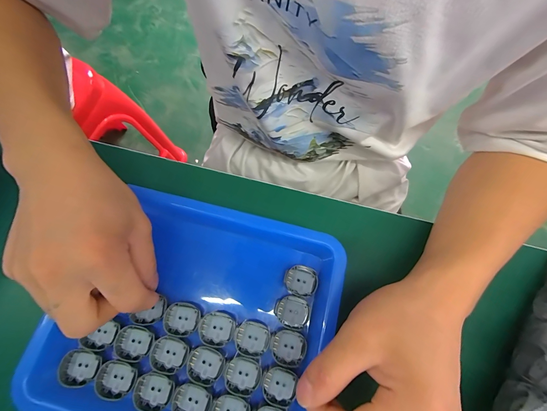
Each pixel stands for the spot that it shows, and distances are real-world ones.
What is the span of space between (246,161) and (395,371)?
0.304m

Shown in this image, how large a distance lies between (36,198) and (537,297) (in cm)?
38.6

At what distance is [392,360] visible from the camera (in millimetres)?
142

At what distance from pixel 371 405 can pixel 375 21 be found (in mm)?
229

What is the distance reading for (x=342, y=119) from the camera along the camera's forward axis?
27.4cm

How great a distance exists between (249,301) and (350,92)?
0.214m

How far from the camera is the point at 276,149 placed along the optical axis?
1.040 ft

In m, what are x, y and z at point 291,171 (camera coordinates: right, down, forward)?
(0.026, -0.047, 0.357)

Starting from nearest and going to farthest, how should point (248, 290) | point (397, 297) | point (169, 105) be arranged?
point (397, 297), point (248, 290), point (169, 105)

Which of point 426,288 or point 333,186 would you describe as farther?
point 333,186

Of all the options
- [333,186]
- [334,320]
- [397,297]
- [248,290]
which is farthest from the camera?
[333,186]

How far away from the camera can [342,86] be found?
9.54 inches

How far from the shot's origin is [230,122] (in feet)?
1.068

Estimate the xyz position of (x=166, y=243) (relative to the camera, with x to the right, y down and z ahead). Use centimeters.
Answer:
(-9.7, 3.4, 23.2)

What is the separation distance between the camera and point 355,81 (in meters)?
0.222

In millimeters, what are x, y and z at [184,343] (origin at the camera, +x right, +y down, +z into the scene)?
(-72, 111, 207)

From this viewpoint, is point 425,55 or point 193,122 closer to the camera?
point 425,55

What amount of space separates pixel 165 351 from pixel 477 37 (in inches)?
12.54

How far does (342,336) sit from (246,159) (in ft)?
0.908

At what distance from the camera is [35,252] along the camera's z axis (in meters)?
0.147

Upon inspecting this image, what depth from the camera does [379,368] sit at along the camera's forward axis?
0.471 feet

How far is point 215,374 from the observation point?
20.0cm
